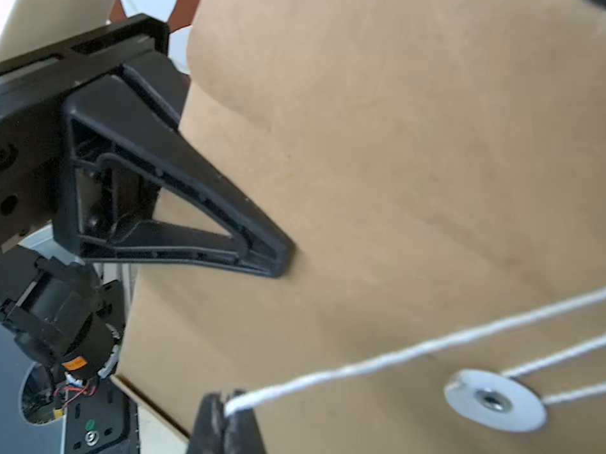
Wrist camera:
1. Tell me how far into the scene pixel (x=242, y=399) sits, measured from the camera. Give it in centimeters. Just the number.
9.3
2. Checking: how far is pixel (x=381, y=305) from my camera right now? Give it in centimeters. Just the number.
13.4
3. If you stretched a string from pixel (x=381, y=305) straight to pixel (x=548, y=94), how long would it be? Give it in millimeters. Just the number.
69
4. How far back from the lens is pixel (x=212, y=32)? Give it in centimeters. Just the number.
9.9
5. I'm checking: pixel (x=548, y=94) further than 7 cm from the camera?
Yep.
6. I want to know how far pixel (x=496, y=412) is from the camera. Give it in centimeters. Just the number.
13.6
